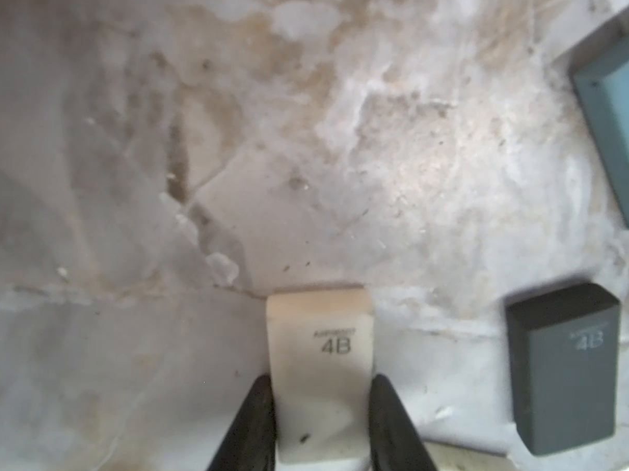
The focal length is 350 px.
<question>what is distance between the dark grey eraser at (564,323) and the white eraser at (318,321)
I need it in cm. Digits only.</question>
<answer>5.8</answer>
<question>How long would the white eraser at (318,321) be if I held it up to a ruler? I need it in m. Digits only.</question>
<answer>0.042</answer>
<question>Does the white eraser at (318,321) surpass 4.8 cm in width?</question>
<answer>No</answer>
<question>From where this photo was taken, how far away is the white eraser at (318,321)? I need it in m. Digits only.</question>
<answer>0.077</answer>
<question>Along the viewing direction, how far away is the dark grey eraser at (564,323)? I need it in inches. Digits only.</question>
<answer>3.2</answer>
